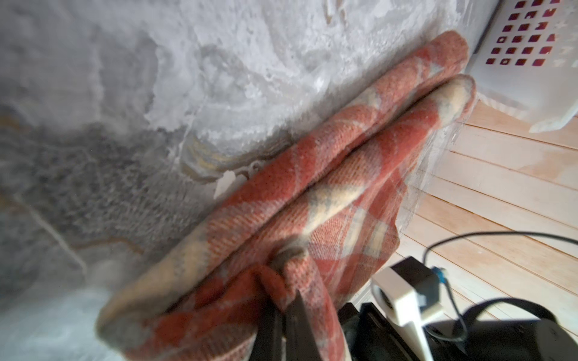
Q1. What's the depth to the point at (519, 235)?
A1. Around 465 millimeters

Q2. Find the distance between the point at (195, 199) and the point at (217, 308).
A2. Around 40 millimeters

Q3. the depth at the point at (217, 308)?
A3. Around 77 millimeters

